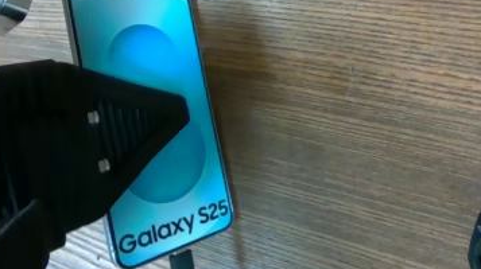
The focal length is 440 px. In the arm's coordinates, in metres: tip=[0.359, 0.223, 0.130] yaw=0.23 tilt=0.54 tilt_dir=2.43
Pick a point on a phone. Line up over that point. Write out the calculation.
Phone: at (132, 30)
Where the gripper would land: (352, 138)
Error right in the image ≈ -0.102 m
Error up in the image ≈ 0.056 m
Image right, in the arm's axes = (cos(yaw), sin(yaw)) = (cos(0.23), sin(0.23)) = (0.974, 0.228)
Image up, in the arm's axes = (-sin(yaw), cos(yaw)) = (-0.228, 0.974)
Move = error right · image right + error up · image up = -0.102 · (0.974, 0.228) + 0.056 · (-0.228, 0.974) = (-0.112, 0.031) m
Goal = tip + move = (0.359, 0.223) + (-0.112, 0.031) = (0.247, 0.254) m
Length of the move = √((-0.112)² + 0.031²) = 0.116 m
Lined up already (within 0.02 m)? 0.116 ≥ 0.02, so no
